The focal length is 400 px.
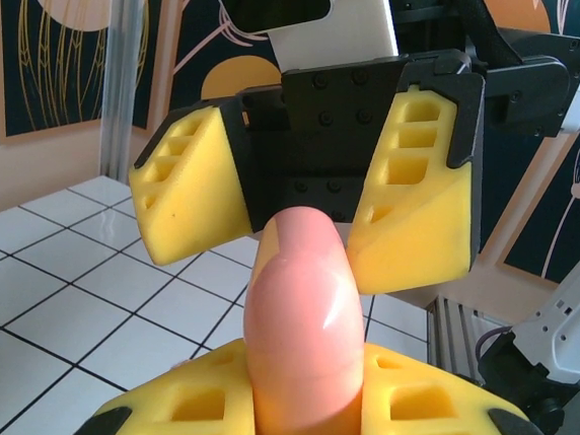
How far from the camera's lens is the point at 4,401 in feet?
1.256

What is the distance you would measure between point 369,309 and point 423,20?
54.4cm

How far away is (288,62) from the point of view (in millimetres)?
169

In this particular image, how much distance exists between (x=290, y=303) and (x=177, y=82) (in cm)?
79.4

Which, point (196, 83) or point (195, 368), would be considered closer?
point (195, 368)

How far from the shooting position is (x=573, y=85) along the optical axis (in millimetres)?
229

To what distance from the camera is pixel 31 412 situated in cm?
38.1

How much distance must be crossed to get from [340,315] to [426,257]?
4.4cm

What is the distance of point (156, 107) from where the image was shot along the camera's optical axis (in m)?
0.808

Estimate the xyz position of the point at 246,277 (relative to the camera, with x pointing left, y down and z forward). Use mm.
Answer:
(71, 99, 663)

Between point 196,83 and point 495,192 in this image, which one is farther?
point 196,83

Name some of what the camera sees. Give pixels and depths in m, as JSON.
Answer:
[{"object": "glossy salmon-pink oblong plastic case", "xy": [304, 330], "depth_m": 0.064}]

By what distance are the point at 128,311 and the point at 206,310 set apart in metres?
0.103

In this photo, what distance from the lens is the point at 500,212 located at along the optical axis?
0.694m

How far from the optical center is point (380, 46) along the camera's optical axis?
15.1cm

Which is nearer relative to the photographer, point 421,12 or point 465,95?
point 465,95

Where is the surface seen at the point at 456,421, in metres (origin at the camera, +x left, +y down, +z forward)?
(-0.025, 0.031, 0.060)

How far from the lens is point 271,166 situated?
188 mm
